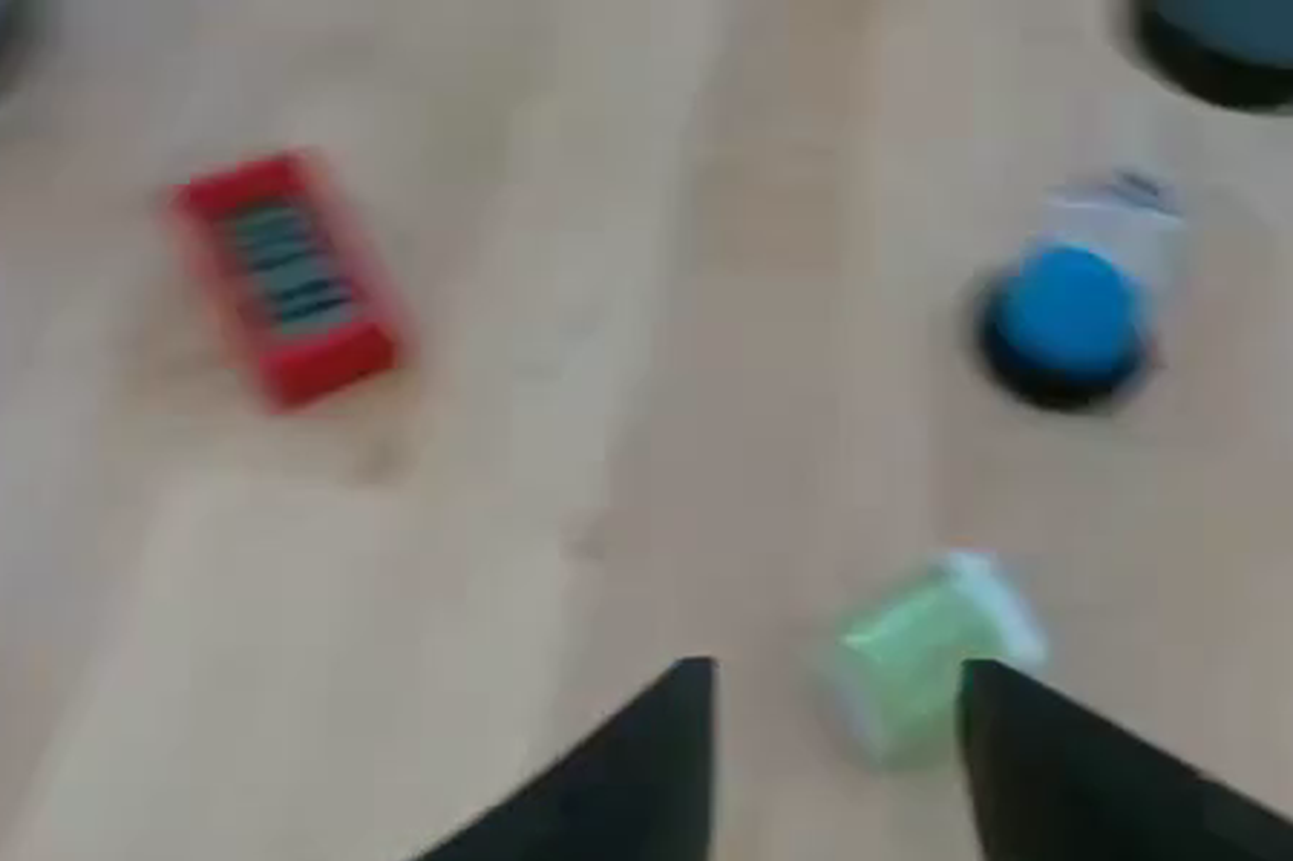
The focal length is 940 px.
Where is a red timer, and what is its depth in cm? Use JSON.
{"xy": [266, 228], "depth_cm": 21.9}
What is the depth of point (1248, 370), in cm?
23.9
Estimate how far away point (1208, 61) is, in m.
0.29
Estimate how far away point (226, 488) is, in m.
0.20
